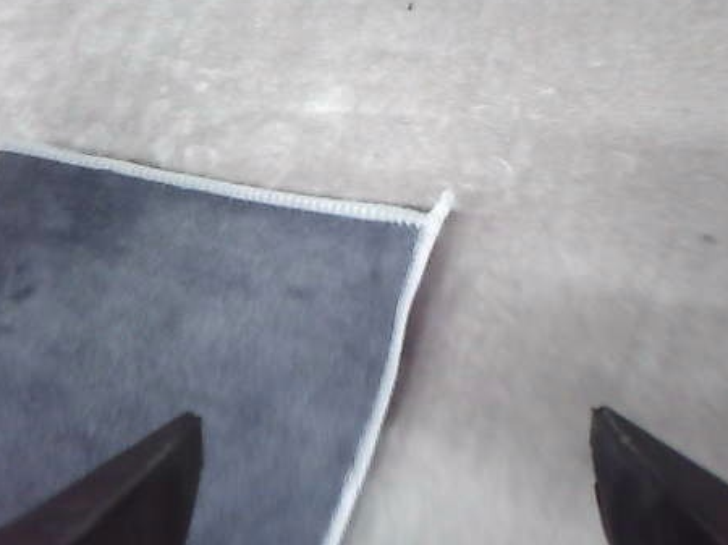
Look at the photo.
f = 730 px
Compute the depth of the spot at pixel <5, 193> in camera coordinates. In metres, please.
0.369 m

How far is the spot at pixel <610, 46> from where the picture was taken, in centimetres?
28.1 cm

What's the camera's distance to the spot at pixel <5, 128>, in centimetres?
42.3 cm

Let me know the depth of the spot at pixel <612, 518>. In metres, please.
0.113 m

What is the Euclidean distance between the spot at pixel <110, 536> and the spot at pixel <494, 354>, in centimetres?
17.6 cm

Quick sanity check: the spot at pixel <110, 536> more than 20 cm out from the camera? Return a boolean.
false

